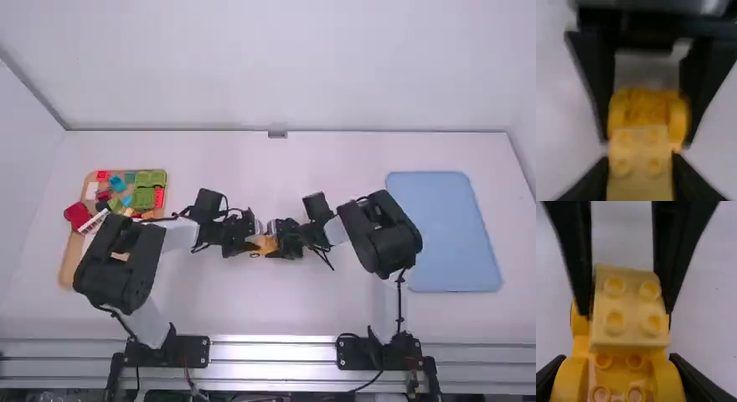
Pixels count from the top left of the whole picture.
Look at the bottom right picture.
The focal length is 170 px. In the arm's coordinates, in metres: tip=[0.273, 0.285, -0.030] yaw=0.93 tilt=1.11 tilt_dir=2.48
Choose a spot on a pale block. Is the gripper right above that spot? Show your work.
Pale block: pixel (629, 307)
Going straight down, the gripper lands at: (619, 363)
Gap right in the picture ≈ 0.004 m
Gap up in the picture ≈ 0.015 m
Picture right, in the arm's axes = (cos(yaw), sin(yaw)) = (cos(0.93), sin(0.93)) = (0.598, 0.802)
Picture up, in the arm's axes = (-sin(yaw), cos(yaw)) = (-0.802, 0.598)
Move = gap right × picture right + gap up × picture up = 0.004 × (0.598, 0.802) + 0.015 × (-0.802, 0.598) = (-0.010, 0.012) m
Target = tip + move = (0.273, 0.285) + (-0.010, 0.012) = (0.263, 0.297) m
Length of the move = √((-0.010)² + 0.012²) = 0.016 m
Lined up (within 0.02 m)? 0.016 < 0.02, so yes
